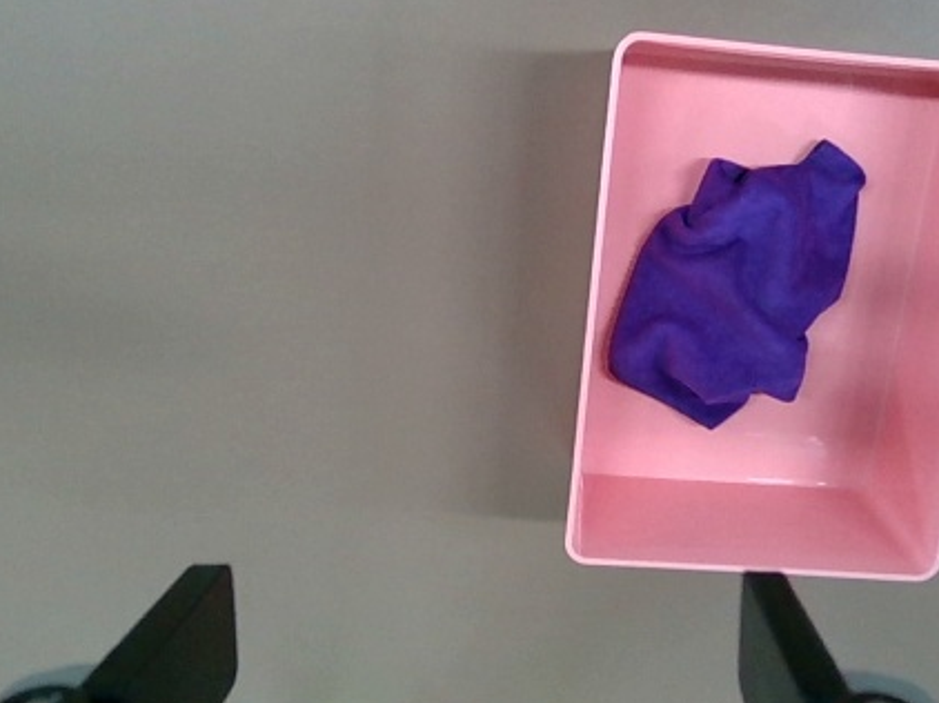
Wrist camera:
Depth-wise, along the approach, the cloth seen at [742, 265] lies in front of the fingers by 39.3 cm.
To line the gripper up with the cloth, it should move 13.6 cm to the right and 2.0 cm up.
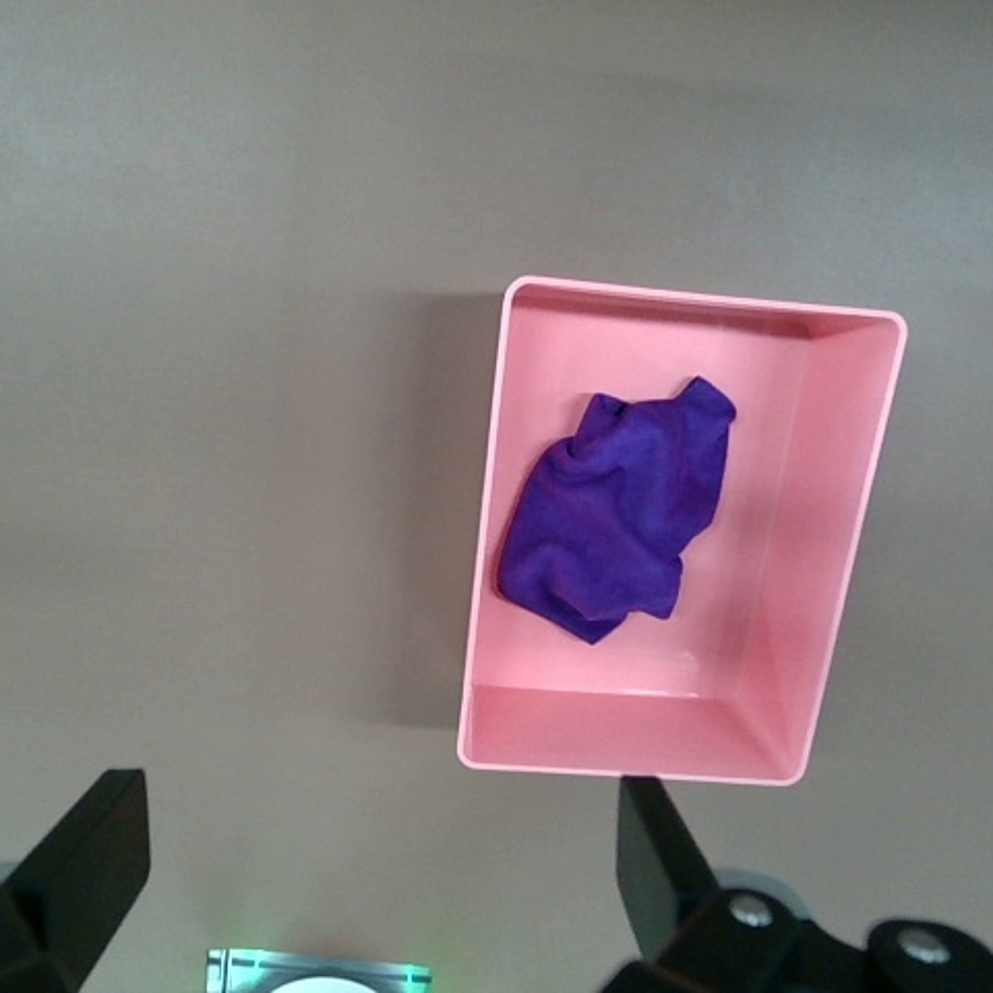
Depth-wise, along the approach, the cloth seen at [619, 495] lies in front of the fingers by 39.5 cm.
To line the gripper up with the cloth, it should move 13.6 cm to the right and 1.7 cm up.
